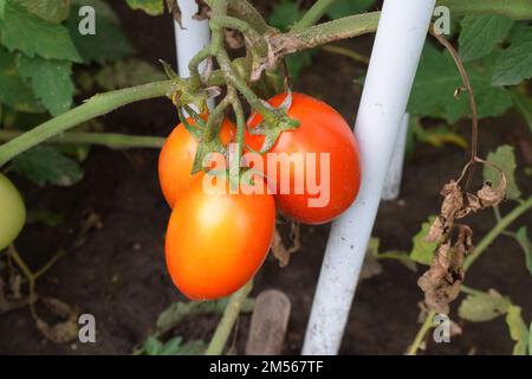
Width of the orange tomato located at (316, 143) please. (Unit: centimeters)
Answer: 5.8 centimetres
Planning a pinch grasp on the green plant stem located at (324, 33): how wide is it (centimeters)?
Answer: 0.9 centimetres
Depth to the green leaf located at (447, 83), please. (Unit: centimeters)
Answer: 65.2 centimetres
